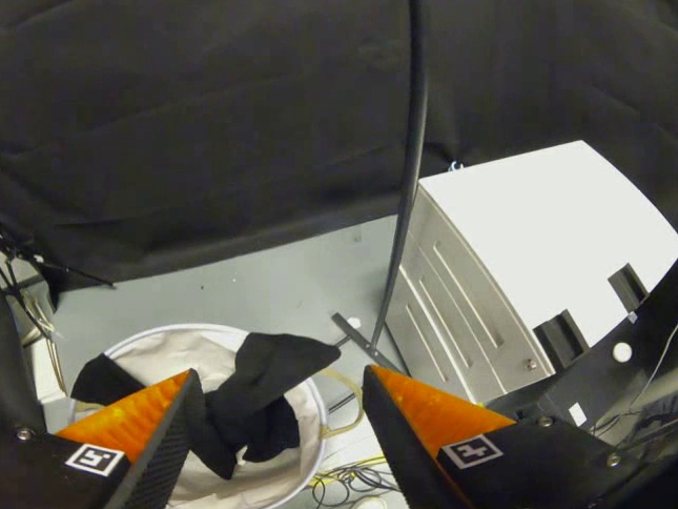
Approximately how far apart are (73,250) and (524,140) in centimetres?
193.3

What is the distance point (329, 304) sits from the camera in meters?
1.189

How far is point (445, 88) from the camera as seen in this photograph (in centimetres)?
96.7

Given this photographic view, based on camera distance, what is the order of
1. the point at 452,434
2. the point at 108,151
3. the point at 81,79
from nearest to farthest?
the point at 452,434 < the point at 81,79 < the point at 108,151

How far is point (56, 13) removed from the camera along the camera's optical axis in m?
0.310

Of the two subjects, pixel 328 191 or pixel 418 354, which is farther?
pixel 328 191

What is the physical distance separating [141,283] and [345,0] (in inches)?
49.33

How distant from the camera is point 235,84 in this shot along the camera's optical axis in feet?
2.253

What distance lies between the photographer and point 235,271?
1199 mm

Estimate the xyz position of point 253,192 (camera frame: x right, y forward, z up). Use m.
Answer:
(-0.267, 1.018, 0.220)

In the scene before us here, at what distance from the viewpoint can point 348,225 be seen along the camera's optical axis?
1.368 meters

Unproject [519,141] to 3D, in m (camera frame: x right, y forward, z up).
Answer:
(0.877, 1.327, 0.556)

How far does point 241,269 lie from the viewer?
1.208 m

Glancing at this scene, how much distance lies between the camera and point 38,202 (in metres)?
0.661

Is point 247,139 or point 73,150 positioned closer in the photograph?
point 73,150

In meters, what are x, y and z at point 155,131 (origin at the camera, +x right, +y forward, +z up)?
(-0.451, 0.691, 0.345)

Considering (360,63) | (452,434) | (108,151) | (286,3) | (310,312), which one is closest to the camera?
(452,434)

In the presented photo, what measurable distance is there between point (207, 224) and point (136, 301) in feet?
1.428

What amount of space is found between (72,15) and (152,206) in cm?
67.1

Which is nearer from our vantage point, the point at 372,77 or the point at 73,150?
the point at 73,150

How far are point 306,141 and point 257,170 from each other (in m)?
0.180

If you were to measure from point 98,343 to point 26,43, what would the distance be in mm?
1083

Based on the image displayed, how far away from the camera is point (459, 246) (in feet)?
1.797
